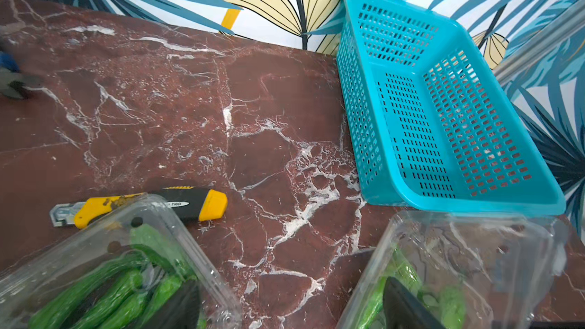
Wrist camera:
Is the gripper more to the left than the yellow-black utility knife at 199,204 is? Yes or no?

No.

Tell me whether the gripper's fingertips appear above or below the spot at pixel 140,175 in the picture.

Below.

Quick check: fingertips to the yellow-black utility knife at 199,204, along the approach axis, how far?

13.3 cm.

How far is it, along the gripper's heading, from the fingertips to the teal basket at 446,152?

31.5 cm.

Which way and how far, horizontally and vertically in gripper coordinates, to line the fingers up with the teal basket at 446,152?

Right: 28.4 cm, then down: 9.7 cm.

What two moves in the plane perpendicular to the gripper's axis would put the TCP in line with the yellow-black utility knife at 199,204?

Left: 9.4 cm, then down: 6.4 cm.

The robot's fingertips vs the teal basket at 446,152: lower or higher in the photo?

Lower.

